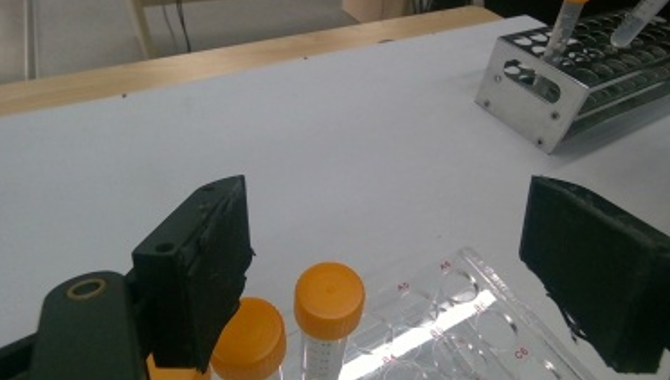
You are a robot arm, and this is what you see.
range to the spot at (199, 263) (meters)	0.068
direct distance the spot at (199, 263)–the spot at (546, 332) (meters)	0.151
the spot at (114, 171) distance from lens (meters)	0.307
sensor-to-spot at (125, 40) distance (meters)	1.884
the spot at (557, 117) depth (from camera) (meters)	0.344
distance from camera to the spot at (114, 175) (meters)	0.304
